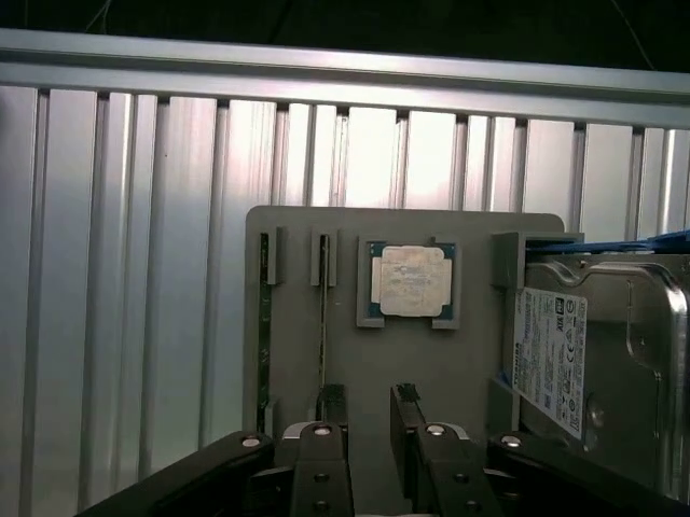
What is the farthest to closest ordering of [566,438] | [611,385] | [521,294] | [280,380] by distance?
[280,380] > [521,294] > [566,438] > [611,385]

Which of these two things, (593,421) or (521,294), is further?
(521,294)

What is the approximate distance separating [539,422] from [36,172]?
1.126 feet

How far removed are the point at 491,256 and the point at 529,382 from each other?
8.3 cm

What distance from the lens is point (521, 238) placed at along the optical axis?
23.7 cm

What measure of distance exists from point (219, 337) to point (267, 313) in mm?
39

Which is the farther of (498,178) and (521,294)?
(498,178)

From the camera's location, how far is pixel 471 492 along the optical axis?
7.9 cm

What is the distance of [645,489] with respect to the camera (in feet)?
0.272

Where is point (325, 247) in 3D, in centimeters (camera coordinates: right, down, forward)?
(-1.1, -1.0, 25.0)

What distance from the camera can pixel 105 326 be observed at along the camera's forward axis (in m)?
0.280

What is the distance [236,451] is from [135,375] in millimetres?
219

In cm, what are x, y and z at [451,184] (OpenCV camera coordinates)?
(7.1, -5.2, 28.1)

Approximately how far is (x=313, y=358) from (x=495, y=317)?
0.121 meters

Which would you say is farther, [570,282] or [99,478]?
[99,478]

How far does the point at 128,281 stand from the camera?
280 millimetres

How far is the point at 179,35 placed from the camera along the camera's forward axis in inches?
41.86

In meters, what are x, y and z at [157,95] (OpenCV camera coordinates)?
(-0.124, -0.113, 0.281)

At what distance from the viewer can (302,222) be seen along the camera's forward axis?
275 mm

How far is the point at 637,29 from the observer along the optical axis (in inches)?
43.29

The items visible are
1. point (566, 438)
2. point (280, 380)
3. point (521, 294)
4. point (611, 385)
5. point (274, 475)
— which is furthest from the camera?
point (280, 380)

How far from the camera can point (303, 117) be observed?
28.0 cm

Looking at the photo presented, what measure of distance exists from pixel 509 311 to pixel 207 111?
0.233m
